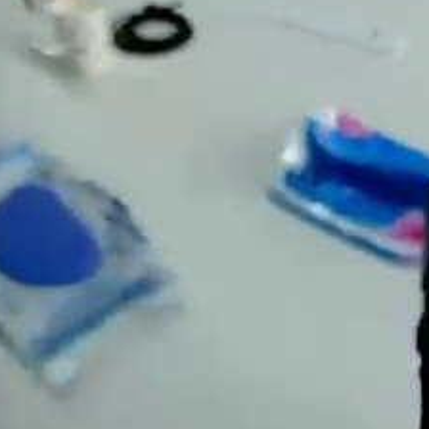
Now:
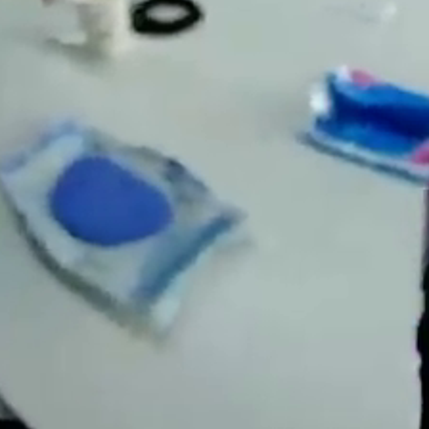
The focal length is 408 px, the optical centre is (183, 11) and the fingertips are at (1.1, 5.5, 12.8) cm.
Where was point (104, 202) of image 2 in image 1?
[34, 237]
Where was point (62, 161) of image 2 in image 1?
[5, 186]
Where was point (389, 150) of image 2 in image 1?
[367, 219]
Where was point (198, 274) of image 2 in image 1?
[108, 336]
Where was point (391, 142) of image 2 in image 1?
[371, 209]
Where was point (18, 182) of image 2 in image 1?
out of view
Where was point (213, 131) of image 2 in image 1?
[172, 171]
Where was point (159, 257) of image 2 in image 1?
[72, 310]
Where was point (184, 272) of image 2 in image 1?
[92, 333]
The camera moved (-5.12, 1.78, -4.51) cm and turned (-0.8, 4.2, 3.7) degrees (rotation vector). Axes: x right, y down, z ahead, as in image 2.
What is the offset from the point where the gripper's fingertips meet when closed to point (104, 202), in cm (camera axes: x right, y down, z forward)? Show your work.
Match in image 1: (34, 237)
Lens distortion: too large to triangulate
Depth by eye ≈ 28.0 cm
Right of the camera ≈ -6.0 cm
Down from the camera ≈ 14.4 cm
Offset = (right, down, depth) - fingertips = (-6.0, 14.4, 28.0) - (1.1, 5.5, 12.8) = (-7.1, 8.9, 15.2) cm
Between the fingers? no
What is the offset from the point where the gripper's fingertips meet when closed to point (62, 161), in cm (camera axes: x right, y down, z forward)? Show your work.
Match in image 1: (5, 186)
Lens distortion: too large to triangulate
Depth by eye ≈ 33.4 cm
Right of the camera ≈ -10.8 cm
Down from the camera ≈ 13.4 cm
Offset = (right, down, depth) - fingertips = (-10.8, 13.4, 33.4) - (1.1, 5.5, 12.8) = (-11.9, 7.9, 20.6) cm
Between the fingers? no
